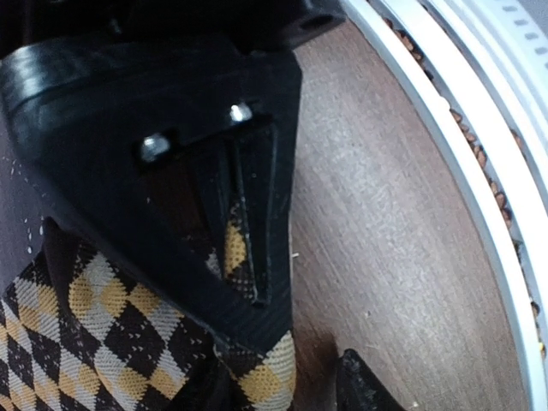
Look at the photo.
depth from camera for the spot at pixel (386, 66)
about 0.113 metres
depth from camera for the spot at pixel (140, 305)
about 0.097 metres
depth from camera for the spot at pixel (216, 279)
about 0.061 metres
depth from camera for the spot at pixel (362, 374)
about 0.073 metres
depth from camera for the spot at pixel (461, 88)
about 0.110 metres
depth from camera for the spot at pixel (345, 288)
about 0.103 metres
